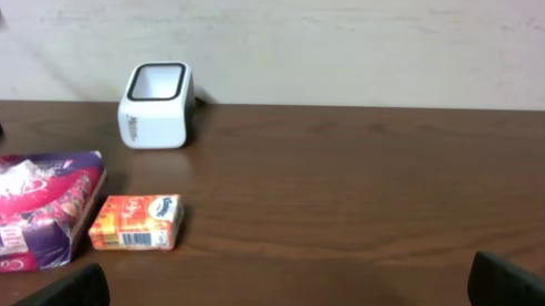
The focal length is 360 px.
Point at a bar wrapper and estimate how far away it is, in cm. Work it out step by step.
Location: (135, 225)
Endpoints: (95, 222), (179, 222)
Size in the image = 179 − 95 = 84 px
Physical size ≈ 7.3 cm
Depth = focal length × physical size ÷ size in the image = 360 × 7.3 ÷ 84 = 31.3 cm
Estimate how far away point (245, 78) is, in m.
0.590
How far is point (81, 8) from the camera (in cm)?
55.4
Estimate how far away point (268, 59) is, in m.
0.569
